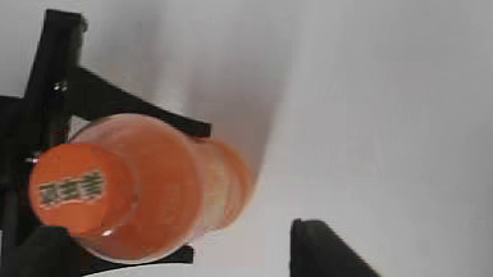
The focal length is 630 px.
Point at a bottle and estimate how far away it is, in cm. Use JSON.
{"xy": [136, 189], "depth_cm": 21.2}
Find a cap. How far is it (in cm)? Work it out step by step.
Pixel: (82, 186)
Edge pixels: (28, 190), (135, 190)
Size in the image = 135 − 28 = 107 px
Real size ≈ 3.4 cm
Depth = focal length × real size / size in the image = 630 × 3.4 / 107 = 20.0 cm
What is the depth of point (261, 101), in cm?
42.8
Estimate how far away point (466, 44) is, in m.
0.399
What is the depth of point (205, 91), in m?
0.438
